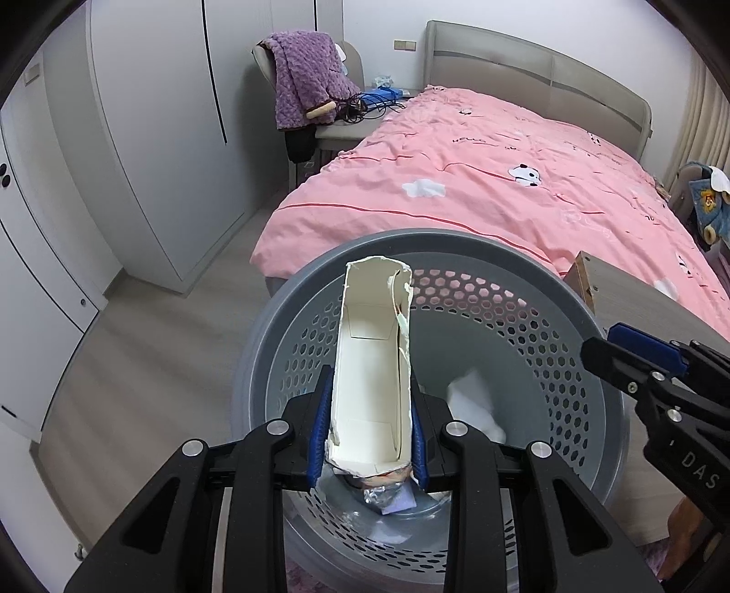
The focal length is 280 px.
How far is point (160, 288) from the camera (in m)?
1.06
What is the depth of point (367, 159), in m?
0.58
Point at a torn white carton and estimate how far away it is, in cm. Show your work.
Position in the image: (372, 365)
Edges: (334, 368), (410, 368)
Apparent span = 410 - 334 = 76 px
Actual span ≈ 2.7 cm
Depth = focal length × actual span / apparent span = 280 × 2.7 / 76 = 9.9 cm
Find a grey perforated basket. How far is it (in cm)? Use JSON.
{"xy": [525, 292], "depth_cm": 21.6}
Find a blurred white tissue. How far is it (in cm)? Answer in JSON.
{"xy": [475, 402], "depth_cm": 27.9}
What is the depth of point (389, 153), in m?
0.58
